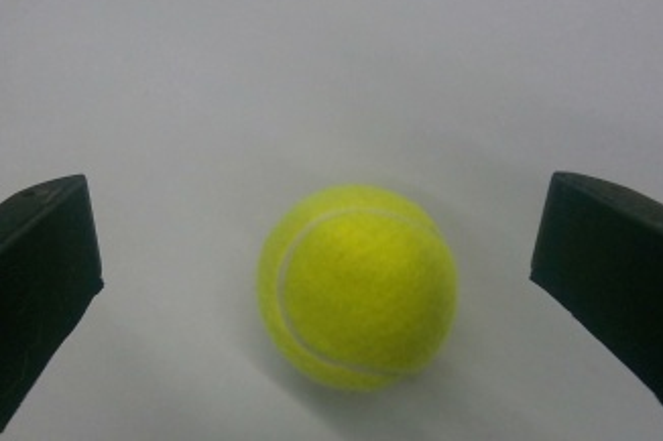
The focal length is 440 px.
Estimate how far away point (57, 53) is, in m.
0.28
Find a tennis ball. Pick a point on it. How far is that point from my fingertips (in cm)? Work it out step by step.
Where the fingertips would meet: at (318, 222), depth ≈ 11.2 cm
Tennis ball: at (356, 285), depth ≈ 11.8 cm
Forward = object depth − fingertip depth = 11.8 − 11.2 = 0.6 cm
Right of the fingertips ≈ 1.1 cm
Down from the fingertips ≈ 1.7 cm
Straight-line distance = √(forward² + right² + down²) = √(0.6² + 1.1² + 1.7²) = 2.1 cm
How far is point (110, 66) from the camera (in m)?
0.27
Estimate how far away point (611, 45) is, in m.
0.21
